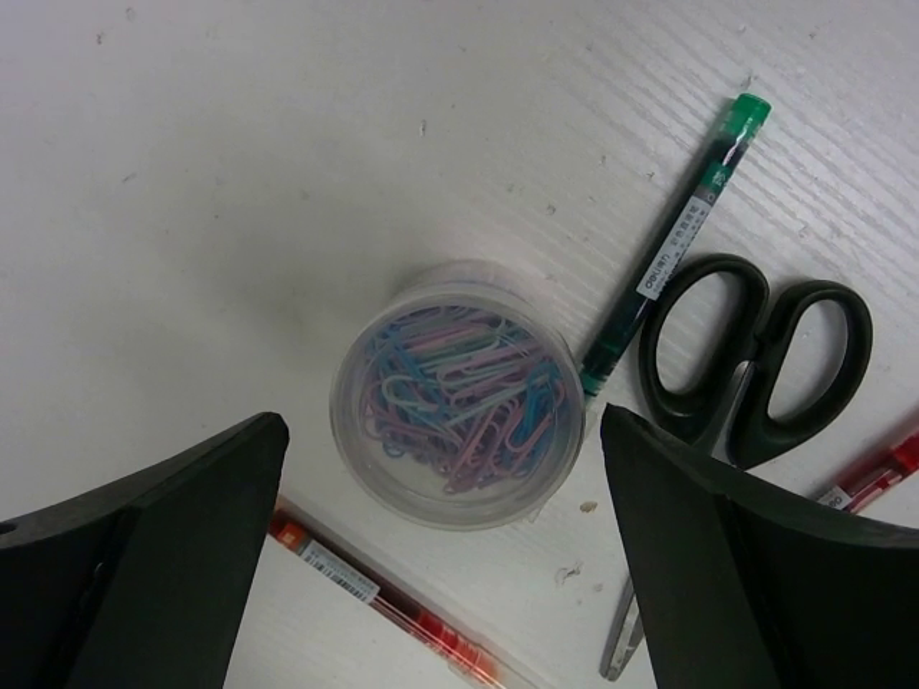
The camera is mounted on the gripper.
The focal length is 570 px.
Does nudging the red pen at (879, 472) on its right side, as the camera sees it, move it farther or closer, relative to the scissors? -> closer
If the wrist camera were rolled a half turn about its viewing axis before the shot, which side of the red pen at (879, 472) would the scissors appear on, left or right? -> right
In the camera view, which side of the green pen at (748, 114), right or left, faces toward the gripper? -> left
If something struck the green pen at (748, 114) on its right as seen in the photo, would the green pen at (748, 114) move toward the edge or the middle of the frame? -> the middle
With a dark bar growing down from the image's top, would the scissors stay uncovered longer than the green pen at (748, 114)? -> yes
